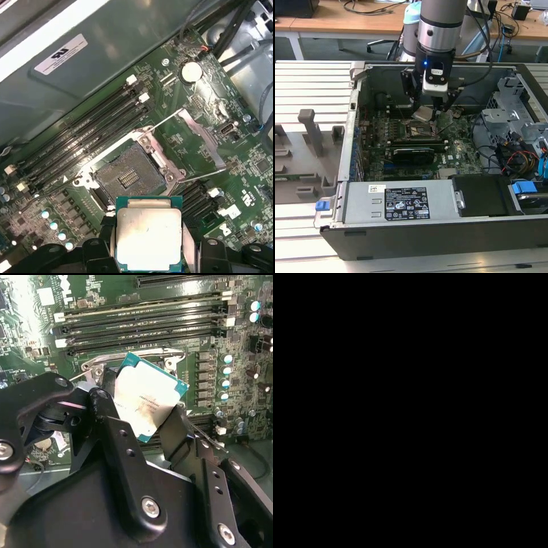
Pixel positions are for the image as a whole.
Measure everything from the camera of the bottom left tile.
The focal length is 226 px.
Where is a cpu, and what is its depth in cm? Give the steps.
Position in the image: (145, 402)
Edge pixels: (115, 383), (168, 415)
Span in pixels = √((168 − 115)² + (415 − 383)²) = 62 px
Real span ≈ 4.1 cm
Distance from the camera = focal length × real span / span in pixels = 226 × 4.1 / 62 = 14.9 cm
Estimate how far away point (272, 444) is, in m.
0.268
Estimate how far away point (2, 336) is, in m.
0.209
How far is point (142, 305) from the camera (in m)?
0.200
